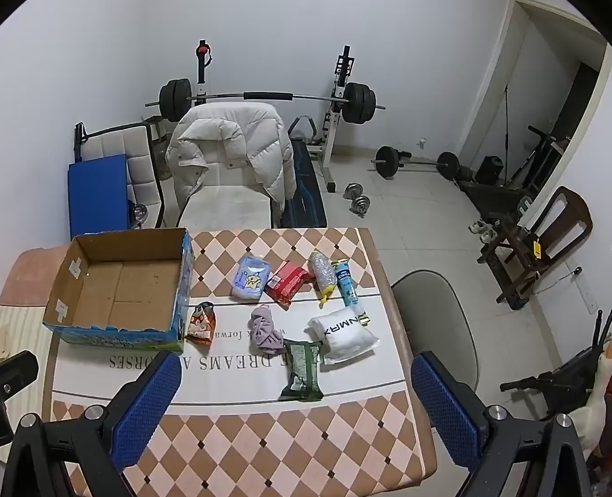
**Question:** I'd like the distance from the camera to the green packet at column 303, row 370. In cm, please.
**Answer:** 49.1cm

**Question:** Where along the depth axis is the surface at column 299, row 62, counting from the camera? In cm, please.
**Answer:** 183.6cm

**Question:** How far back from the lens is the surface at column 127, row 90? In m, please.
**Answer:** 1.352m

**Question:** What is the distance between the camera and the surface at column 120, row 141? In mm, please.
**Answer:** 990mm

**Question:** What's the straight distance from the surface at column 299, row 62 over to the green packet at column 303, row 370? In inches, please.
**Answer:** 86.3in

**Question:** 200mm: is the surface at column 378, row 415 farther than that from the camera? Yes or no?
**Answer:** yes

